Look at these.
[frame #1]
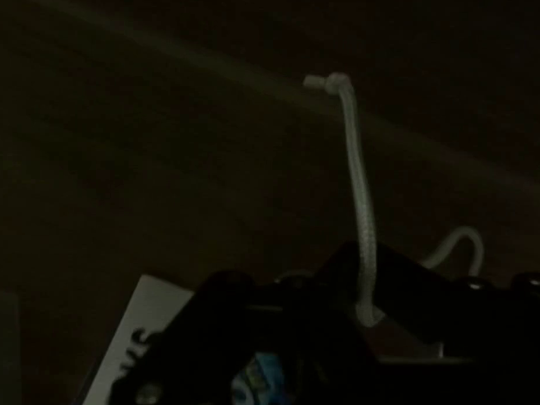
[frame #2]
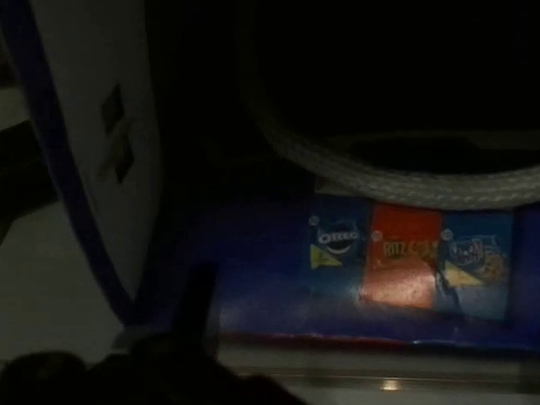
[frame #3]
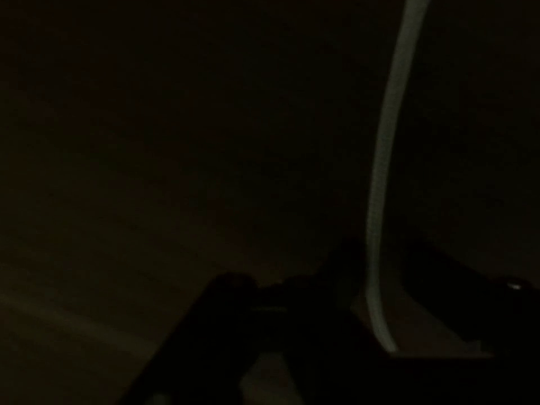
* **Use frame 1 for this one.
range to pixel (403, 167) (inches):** 10.5
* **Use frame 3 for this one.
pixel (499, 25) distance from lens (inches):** 5.3
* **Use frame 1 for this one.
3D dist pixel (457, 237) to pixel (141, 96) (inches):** 8.7
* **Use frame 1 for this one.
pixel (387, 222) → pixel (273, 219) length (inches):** 3.0
